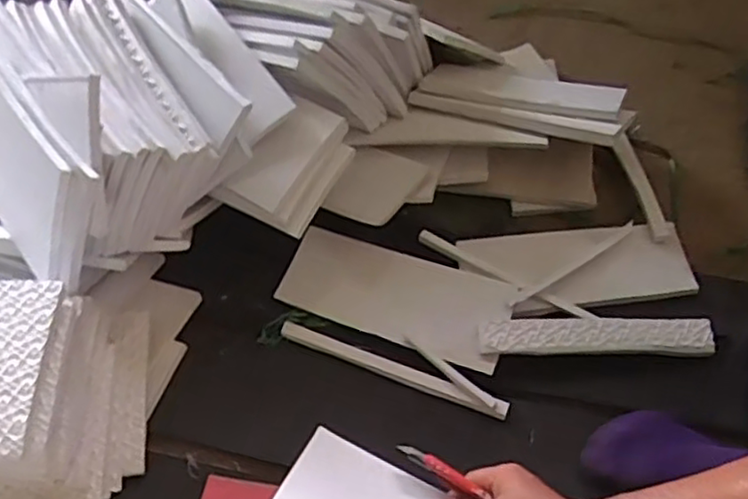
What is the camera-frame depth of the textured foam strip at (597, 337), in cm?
79.7
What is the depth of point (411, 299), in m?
0.830
